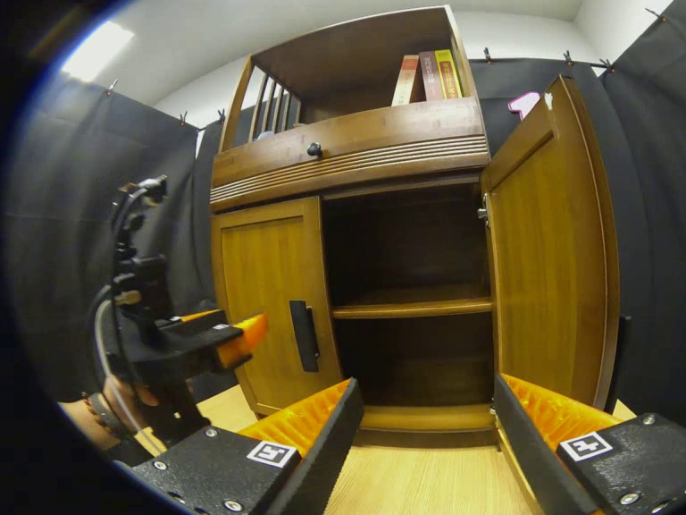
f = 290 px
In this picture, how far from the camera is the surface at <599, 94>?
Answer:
It's about 58.8 cm away.
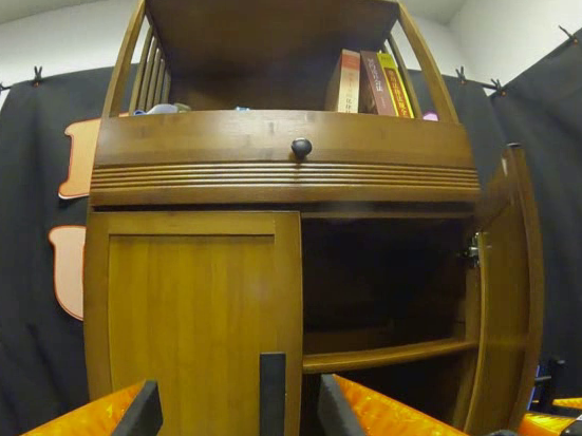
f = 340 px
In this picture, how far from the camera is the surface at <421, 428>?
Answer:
It's about 9.1 cm away.
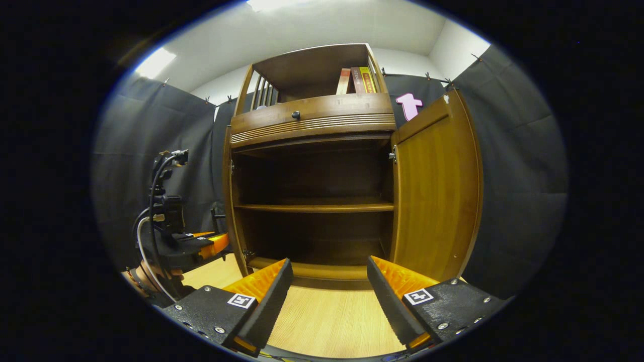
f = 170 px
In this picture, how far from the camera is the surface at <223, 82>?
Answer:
It's about 110.7 cm away.
